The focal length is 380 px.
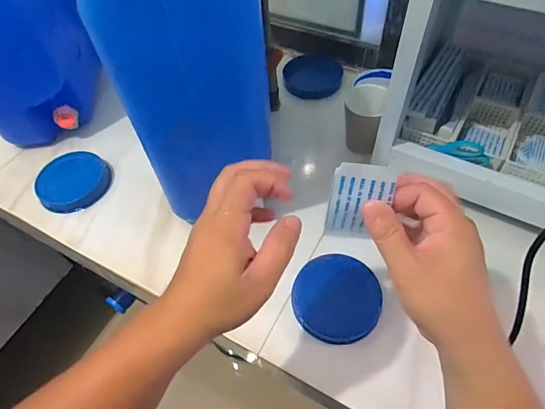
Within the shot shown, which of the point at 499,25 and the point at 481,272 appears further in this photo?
the point at 499,25

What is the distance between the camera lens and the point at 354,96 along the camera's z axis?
644 millimetres

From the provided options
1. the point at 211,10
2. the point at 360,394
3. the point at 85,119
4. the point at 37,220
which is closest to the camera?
the point at 211,10

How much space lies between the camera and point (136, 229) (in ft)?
2.08

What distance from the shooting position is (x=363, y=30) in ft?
2.47

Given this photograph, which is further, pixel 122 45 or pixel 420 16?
pixel 420 16

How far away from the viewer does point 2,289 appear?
105.2 cm

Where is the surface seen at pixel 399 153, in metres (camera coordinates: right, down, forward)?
(0.193, -0.078, 0.576)

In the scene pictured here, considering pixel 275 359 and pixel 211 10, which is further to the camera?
pixel 275 359

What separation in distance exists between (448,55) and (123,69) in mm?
529

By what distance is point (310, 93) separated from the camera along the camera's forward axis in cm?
77.3

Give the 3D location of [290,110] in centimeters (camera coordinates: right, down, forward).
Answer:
(3.8, -19.2, 77.3)

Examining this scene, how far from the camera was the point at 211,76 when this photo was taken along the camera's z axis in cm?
38.6

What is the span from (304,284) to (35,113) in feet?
1.86

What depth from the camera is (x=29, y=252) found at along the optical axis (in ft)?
3.53

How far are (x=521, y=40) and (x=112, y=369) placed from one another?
2.633ft

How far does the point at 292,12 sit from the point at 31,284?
1033 mm

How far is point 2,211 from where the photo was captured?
676 mm

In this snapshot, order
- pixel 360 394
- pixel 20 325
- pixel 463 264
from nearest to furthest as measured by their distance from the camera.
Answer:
1. pixel 463 264
2. pixel 360 394
3. pixel 20 325

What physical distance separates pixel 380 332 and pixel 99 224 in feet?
1.56

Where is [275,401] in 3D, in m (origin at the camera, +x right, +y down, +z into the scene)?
(0.013, 0.792, 1.524)

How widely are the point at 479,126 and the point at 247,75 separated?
1.367 feet

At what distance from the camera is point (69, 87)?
27.48 inches
